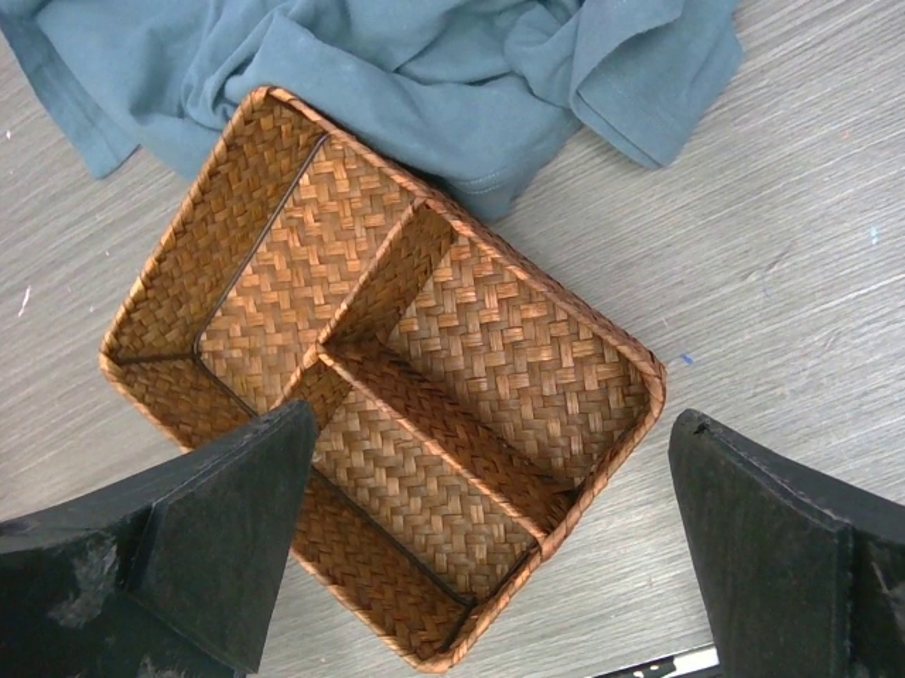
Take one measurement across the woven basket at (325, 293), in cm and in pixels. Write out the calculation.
Physical size ~ 26.3 cm
Edges: (168, 230), (566, 535)
Apparent size = sqrt((566 - 168)**2 + (535 - 230)**2) = 501 px
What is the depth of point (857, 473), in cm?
32.4
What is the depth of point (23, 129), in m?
0.440
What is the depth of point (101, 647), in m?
0.071
